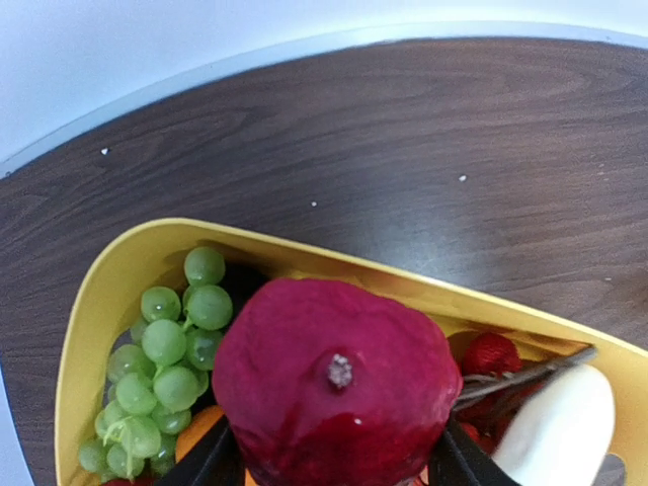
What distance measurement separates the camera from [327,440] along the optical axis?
0.196ft

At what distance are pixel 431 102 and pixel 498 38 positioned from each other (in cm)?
11.3

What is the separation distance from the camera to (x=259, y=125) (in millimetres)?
250

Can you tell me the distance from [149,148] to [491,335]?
295 millimetres

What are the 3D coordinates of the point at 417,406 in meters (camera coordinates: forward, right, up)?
(0.067, 0.018, -0.033)

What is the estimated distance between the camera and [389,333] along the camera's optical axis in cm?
7.4

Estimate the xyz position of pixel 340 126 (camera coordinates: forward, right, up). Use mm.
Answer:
(246, 6, 96)

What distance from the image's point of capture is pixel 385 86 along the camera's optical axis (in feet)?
0.82

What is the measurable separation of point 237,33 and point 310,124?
4.37 inches

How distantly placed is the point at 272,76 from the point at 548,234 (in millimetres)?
255

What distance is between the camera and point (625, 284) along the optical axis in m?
0.22

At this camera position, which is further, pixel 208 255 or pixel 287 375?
pixel 208 255

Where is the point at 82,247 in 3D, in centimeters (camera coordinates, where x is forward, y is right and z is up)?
(24.7, -22.2, 0.5)

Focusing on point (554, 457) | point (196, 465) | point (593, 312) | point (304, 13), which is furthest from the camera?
point (304, 13)

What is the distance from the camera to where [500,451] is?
4.89 inches

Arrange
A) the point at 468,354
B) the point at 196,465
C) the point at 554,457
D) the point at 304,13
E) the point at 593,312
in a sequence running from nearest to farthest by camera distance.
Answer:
1. the point at 196,465
2. the point at 554,457
3. the point at 468,354
4. the point at 593,312
5. the point at 304,13

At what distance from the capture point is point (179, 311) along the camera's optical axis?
137mm

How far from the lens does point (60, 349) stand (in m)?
0.24

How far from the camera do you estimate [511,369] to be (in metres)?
0.17

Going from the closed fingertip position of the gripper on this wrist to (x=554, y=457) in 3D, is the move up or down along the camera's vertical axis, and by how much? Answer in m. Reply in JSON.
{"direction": "down", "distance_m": 0.032}

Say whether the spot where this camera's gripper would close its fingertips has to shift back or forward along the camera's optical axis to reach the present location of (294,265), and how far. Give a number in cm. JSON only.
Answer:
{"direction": "forward", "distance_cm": 4.2}

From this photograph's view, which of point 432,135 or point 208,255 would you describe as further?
point 432,135

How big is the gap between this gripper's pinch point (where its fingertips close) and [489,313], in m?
0.08

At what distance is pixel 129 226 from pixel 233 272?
154 millimetres

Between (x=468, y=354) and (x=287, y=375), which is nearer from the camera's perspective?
(x=287, y=375)

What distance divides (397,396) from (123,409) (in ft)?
0.39

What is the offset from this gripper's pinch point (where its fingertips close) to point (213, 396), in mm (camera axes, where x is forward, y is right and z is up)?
(45, -55, -11)
